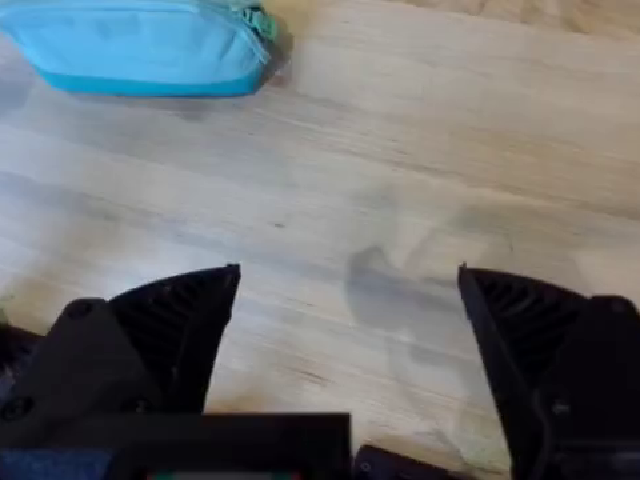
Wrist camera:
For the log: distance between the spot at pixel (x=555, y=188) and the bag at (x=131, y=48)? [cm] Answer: My estimate is 36.4 cm.
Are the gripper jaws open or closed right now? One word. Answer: Open
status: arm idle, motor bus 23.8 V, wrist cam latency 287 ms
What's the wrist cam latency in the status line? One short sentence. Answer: The wrist cam latency is 287 ms.
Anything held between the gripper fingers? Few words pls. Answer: No, nothing held
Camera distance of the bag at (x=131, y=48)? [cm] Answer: Somewhere near 40.2 cm.
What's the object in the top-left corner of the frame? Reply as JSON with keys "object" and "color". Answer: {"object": "zippered pouch", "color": "light blue"}
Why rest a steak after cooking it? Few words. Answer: So it keeps its juices
